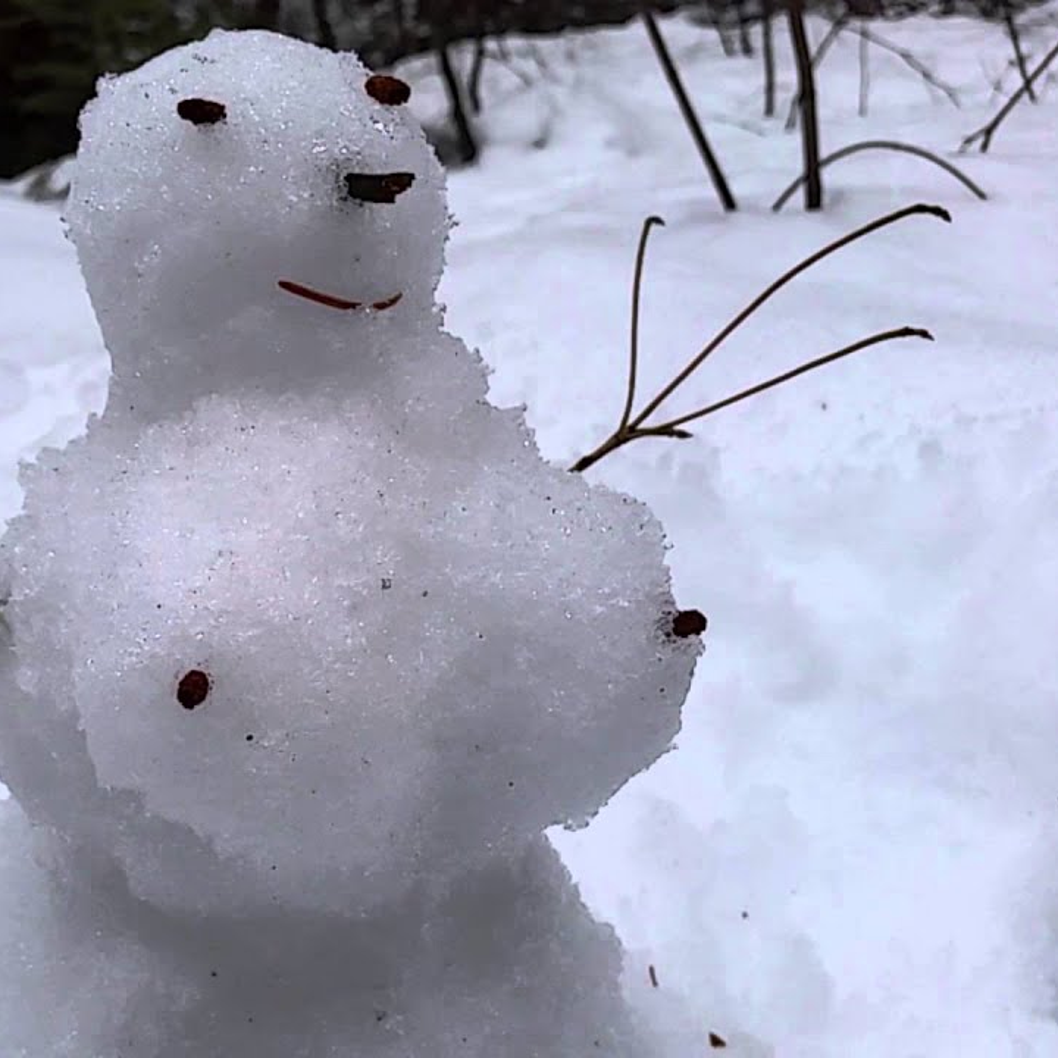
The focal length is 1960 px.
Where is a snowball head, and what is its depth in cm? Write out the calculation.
Pixel: (250, 215)
Edges: (99, 321), (404, 106)
Size in pixels = √((404 - 99)² + (321 - 106)²) = 373 px
Physical size ≈ 13.4 cm
Distance = focal length · physical size / size in pixels = 1960 · 13.4 / 373 = 70.4 cm
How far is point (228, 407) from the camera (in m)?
0.706
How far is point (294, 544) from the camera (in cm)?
66.4
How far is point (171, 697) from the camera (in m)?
0.640
